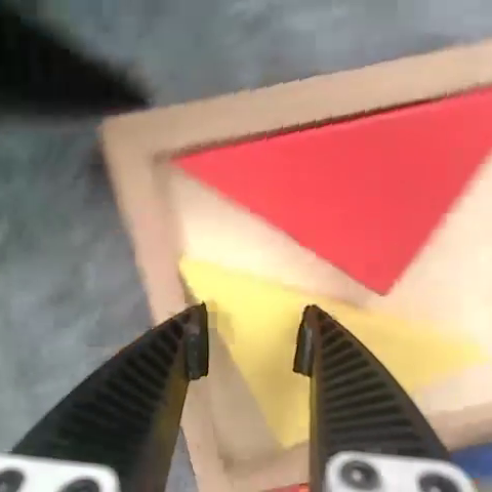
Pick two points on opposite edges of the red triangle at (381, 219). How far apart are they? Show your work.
Real size ≈ 4.6 cm
Opposite edges: (359, 116), (395, 279)
Size in pixels = √((395 − 359)² + (279 − 116)²) = 167 px
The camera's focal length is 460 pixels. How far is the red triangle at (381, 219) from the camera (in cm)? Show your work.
Depth = focal length × real size / size in pixels = 460 × 4.6 / 167 = 12.7 cm
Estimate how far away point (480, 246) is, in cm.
13.9
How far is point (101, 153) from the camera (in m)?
0.12
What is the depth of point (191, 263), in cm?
12.7
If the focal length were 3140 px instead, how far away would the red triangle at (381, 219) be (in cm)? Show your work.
Depth = focal length × real size / size in pixels = 3140 × 4.6 / 167 = 86.5 cm
